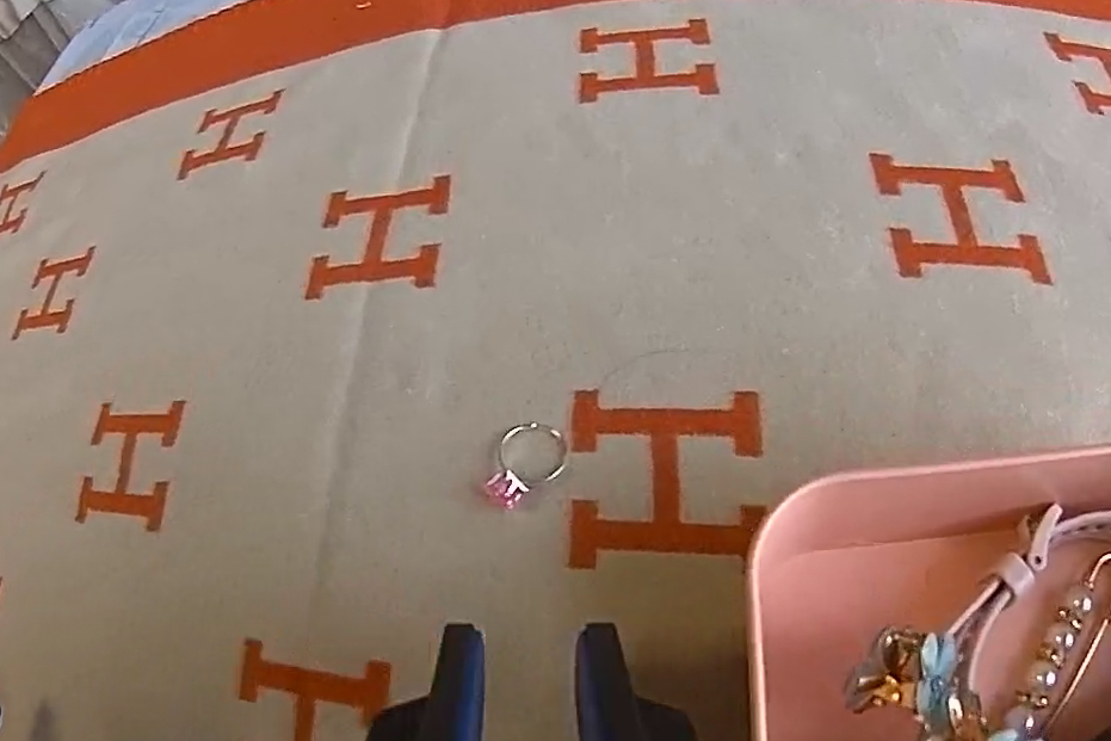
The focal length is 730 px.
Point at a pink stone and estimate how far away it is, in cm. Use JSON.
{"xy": [524, 462], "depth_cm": 17.9}
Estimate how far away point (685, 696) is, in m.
0.149
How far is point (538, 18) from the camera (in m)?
0.243
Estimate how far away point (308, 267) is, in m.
0.224
